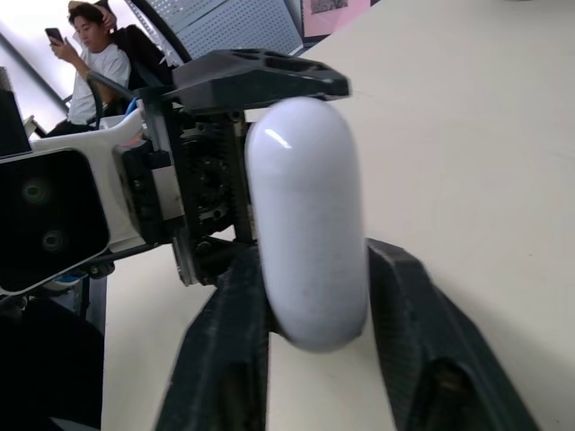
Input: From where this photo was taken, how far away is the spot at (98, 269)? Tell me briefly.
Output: 15.1 centimeters.
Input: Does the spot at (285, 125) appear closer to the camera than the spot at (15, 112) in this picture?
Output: Yes
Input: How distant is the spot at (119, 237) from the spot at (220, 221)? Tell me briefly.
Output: Roughly 4.4 centimeters in a straight line.
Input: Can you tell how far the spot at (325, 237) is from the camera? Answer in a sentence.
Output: That's 6.4 centimeters.
